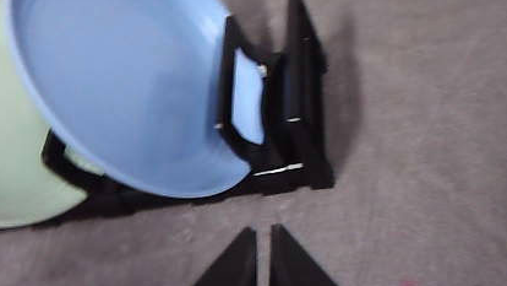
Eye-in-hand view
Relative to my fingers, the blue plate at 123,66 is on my left.
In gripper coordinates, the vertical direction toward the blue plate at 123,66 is down.
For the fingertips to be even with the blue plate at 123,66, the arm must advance 255 millimeters.
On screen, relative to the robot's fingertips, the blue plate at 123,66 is higher.
